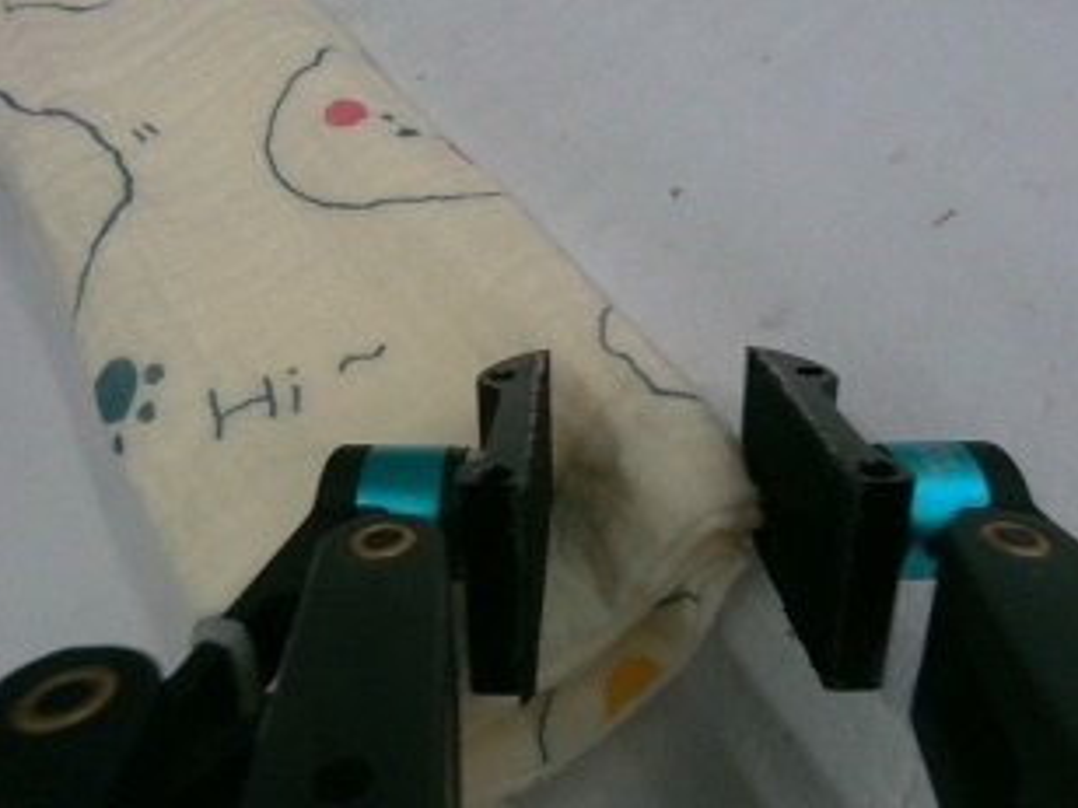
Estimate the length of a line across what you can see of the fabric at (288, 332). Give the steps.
True size ≈ 7.2 cm
Opposite edges: (133, 479), (469, 162)
Size in the image = √((469 - 133)² + (479 - 162)²) = 462 px
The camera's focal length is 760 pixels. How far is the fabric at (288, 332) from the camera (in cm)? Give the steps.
Depth = focal length × true size / size in the image = 760 × 7.2 / 462 = 11.8 cm
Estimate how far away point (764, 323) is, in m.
0.118
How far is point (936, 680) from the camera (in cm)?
6.6
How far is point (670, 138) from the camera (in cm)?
14.0
